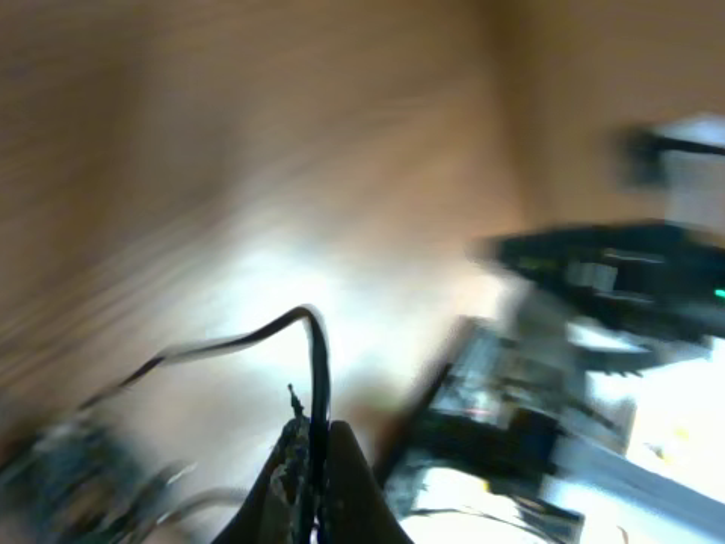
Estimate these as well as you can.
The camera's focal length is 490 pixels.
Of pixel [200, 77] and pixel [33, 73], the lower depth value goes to pixel [33, 73].
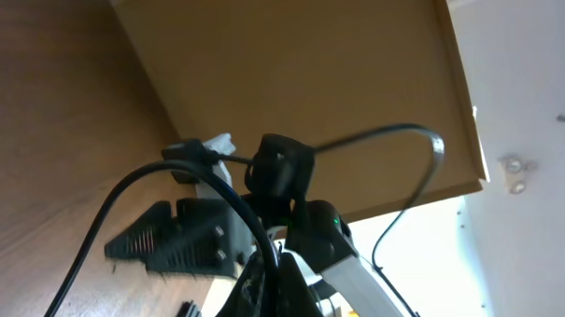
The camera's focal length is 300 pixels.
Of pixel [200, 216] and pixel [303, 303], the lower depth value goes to pixel [303, 303].
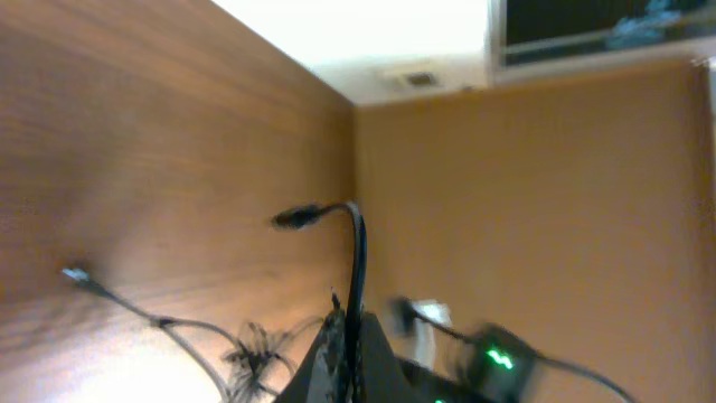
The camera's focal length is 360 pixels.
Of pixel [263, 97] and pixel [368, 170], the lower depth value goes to pixel [263, 97].
